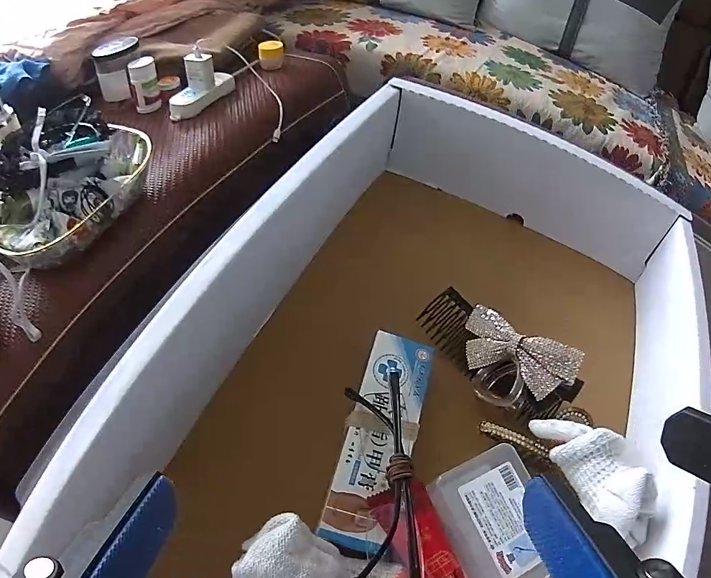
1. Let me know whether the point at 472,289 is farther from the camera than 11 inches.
yes
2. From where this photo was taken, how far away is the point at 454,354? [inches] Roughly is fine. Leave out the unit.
13
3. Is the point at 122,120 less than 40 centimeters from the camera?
no
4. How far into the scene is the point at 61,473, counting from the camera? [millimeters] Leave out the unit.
154
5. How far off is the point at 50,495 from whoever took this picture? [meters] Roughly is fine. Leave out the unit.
0.15
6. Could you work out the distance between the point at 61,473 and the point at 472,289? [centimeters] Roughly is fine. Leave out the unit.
32
